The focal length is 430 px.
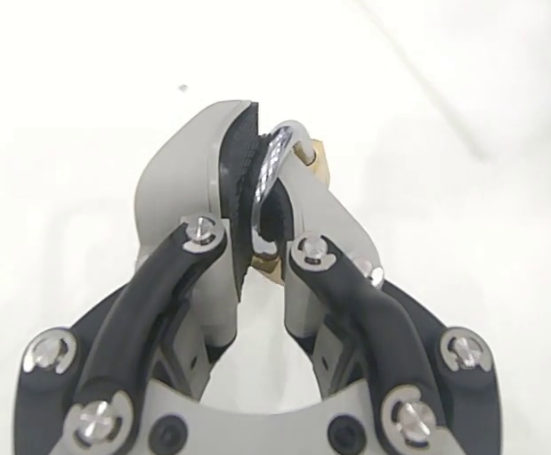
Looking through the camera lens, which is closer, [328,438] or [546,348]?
[328,438]

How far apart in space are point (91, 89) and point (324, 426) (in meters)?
0.17

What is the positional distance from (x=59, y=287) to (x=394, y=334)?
140 millimetres

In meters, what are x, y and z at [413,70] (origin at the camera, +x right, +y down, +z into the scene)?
(0.070, -0.078, 0.205)

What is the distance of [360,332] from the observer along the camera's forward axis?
0.250 ft

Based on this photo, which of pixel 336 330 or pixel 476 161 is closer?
pixel 336 330

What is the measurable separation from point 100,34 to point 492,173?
19.9 centimetres

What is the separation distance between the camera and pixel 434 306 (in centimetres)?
19.0

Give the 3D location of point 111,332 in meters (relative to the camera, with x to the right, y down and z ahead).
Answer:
(-0.026, 0.017, 0.072)

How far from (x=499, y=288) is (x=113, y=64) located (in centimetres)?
20.1

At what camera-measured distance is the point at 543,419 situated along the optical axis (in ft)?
0.62

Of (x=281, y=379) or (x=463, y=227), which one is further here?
(x=463, y=227)

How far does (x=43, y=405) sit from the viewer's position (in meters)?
0.07

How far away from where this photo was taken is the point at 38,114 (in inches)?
6.93

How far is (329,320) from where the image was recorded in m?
0.08

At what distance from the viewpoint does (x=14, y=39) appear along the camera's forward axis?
179 mm

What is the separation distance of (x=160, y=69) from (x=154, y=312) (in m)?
0.14

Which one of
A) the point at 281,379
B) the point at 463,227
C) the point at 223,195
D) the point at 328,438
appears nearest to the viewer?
the point at 328,438

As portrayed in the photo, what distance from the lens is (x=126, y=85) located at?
7.23 inches

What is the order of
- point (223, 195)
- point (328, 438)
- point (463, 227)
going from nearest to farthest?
point (328, 438)
point (223, 195)
point (463, 227)

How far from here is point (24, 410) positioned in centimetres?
7.3

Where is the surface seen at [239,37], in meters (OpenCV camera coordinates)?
(-0.017, -0.091, 0.194)

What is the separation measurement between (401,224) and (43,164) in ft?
0.51
